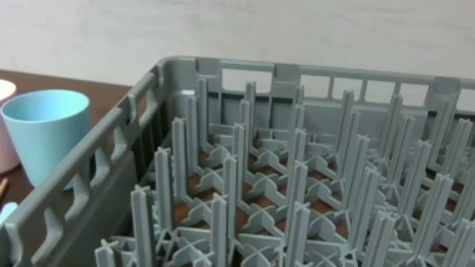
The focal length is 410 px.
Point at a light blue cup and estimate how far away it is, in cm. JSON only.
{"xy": [44, 129], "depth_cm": 35.4}
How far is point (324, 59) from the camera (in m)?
0.580
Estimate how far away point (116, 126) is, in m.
0.341
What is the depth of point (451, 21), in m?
0.522
